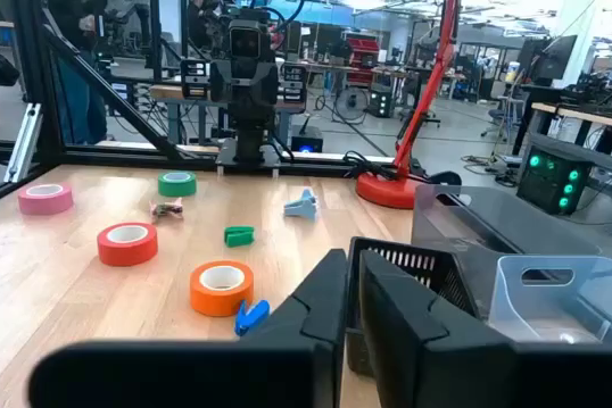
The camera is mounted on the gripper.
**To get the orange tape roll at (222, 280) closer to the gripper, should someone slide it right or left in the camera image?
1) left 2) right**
2

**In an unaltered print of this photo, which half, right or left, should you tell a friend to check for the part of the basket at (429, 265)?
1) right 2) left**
1

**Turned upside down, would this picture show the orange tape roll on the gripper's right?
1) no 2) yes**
2

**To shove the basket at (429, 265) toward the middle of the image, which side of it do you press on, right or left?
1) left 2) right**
2

